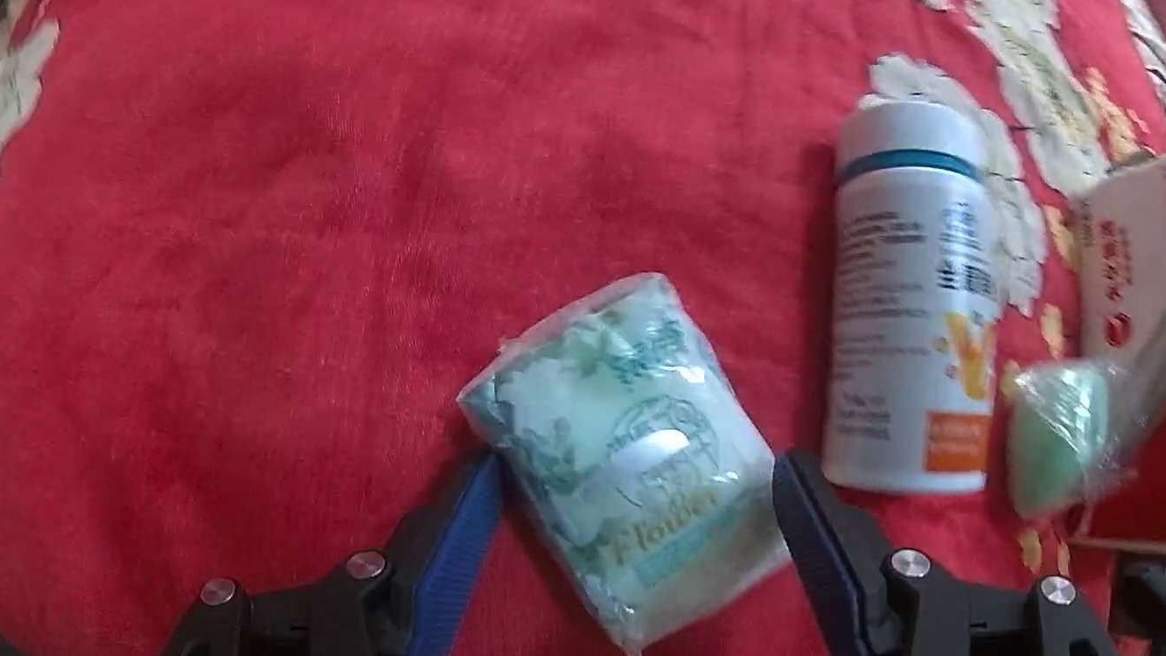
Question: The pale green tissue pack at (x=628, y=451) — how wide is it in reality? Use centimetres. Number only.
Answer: 5.3

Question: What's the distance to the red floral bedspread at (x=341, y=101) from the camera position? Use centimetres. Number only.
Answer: 12.0

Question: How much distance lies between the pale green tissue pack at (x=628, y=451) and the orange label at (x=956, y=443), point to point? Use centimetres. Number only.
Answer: 8.3

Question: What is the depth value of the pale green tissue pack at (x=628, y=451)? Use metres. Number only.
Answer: 0.107

